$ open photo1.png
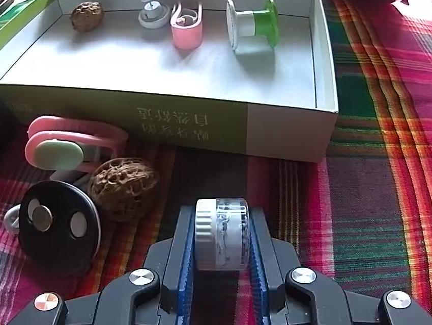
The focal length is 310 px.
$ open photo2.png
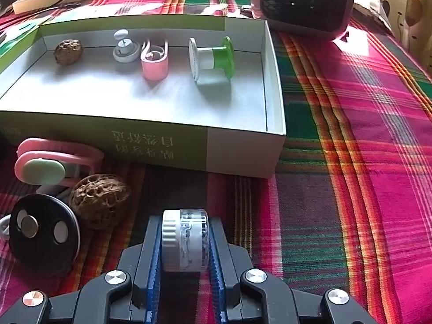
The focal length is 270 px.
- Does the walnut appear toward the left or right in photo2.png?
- Left.
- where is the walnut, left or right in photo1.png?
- Left.
